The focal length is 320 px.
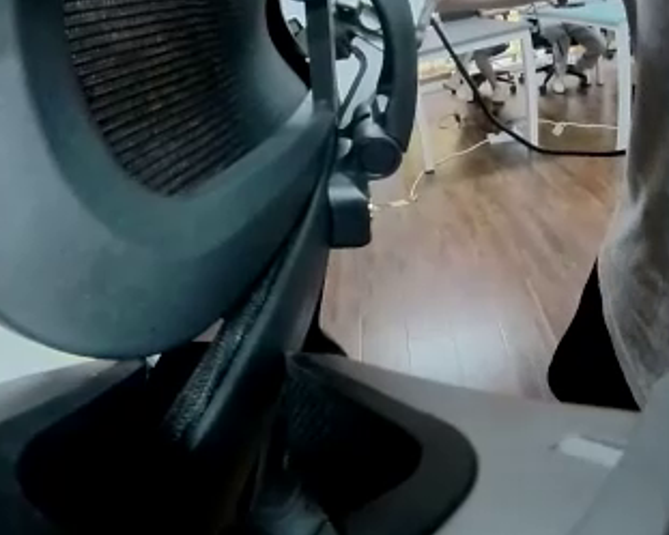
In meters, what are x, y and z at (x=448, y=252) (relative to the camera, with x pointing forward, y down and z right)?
(1.527, -0.057, 0.511)

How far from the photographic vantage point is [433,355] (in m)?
1.19

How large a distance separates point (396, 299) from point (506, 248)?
53.8cm

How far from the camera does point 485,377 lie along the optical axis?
1093 millimetres

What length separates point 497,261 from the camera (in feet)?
4.67

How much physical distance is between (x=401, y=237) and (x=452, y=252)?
0.27 meters

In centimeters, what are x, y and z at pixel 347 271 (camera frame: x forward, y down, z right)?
(158.7, 2.0, 6.1)

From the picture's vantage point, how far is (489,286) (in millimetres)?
1343

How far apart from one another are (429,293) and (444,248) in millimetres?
273

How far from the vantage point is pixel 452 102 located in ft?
9.29

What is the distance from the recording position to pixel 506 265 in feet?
4.58

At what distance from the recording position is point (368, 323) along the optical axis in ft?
4.43

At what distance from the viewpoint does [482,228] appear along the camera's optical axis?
5.196 ft

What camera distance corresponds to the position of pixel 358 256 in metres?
1.65

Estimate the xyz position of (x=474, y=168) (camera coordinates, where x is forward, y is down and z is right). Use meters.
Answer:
(1.967, -0.557, 0.866)
